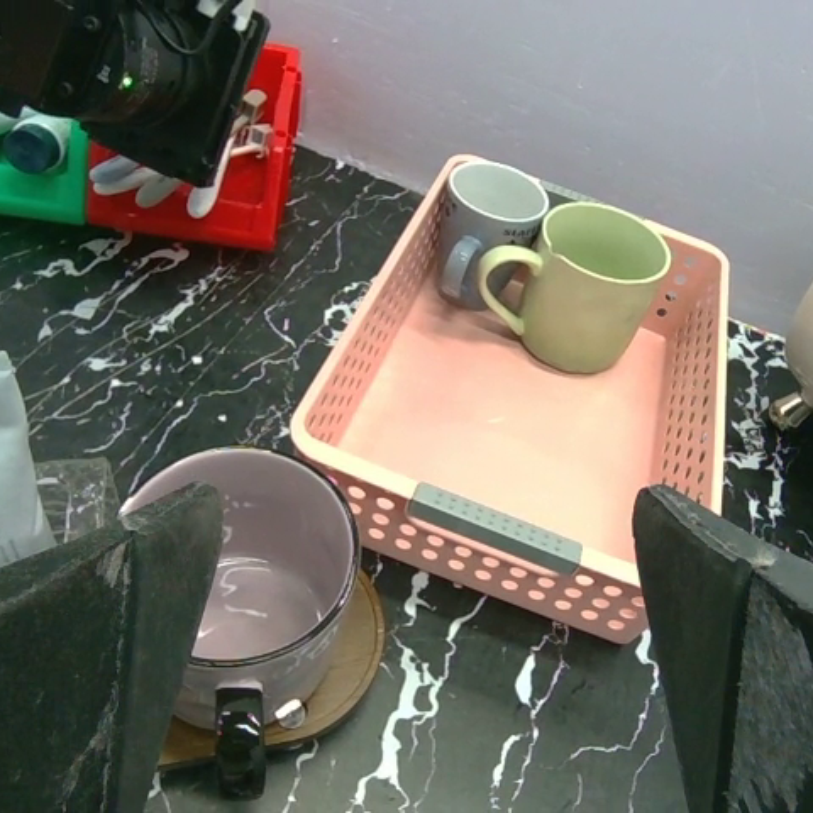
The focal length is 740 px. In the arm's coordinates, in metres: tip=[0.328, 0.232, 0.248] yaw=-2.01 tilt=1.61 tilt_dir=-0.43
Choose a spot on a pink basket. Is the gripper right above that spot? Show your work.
Pink basket: pixel (493, 456)
Spot straight below the gripper: (337, 806)
Gap right in the image ≈ 0.076 m
Gap up in the image ≈ 0.199 m
Image right, in the arm's axes = (cos(yaw), sin(yaw)) = (cos(-2.01), sin(-2.01)) = (-0.425, -0.905)
Image up, in the arm's axes = (-sin(yaw), cos(yaw)) = (0.905, -0.425)
Move = gap right · image right + gap up · image up = 0.076 · (-0.425, -0.905) + 0.199 · (0.905, -0.425) = (0.148, -0.153) m
Goal = tip + move = (0.328, 0.232) + (0.148, -0.153) = (0.476, 0.079) m
Length of the move = √(0.148² + (-0.153)²) = 0.213 m
Lined up (within 0.02 m)? 0.213 ≥ 0.02, so no
